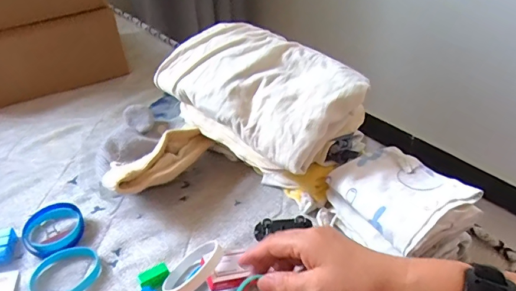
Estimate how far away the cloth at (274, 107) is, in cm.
53.8
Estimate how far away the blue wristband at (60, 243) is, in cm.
50.7
